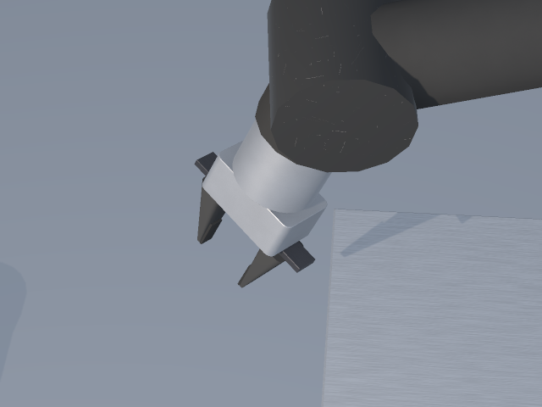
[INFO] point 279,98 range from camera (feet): 3.5
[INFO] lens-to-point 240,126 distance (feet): 8.1
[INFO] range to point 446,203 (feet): 7.8
